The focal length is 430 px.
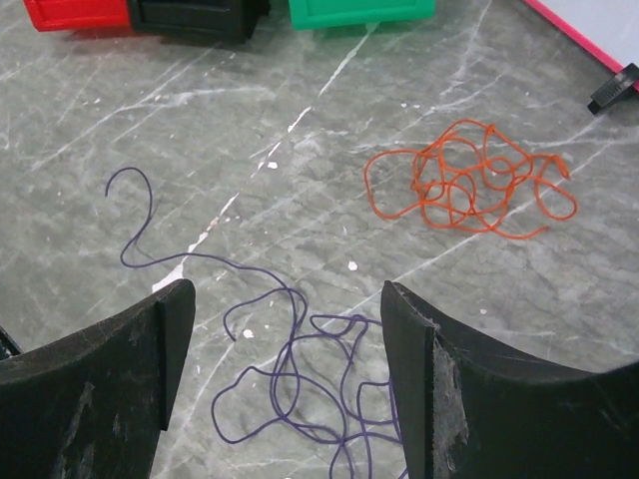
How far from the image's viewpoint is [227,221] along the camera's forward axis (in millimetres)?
361

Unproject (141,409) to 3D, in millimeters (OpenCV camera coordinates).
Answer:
(-42, 40, 101)

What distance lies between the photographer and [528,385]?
53 mm

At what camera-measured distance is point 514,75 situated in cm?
36.0

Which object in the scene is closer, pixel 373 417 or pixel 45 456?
pixel 45 456

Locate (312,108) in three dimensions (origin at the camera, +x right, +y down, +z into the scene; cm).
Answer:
(-0.7, -11.6, 38.1)

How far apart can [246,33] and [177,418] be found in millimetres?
333

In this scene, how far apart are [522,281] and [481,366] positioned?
10.45 inches

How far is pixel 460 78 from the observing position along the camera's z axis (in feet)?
1.20

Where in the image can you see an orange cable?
(465, 184)

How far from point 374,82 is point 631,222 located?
223 millimetres

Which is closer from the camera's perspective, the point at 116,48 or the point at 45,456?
the point at 45,456

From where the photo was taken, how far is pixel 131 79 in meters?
0.43

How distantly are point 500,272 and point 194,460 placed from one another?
0.849 feet

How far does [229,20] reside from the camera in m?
0.37

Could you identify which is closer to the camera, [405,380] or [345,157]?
[405,380]

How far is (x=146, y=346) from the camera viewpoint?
0.10m

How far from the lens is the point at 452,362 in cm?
7.9
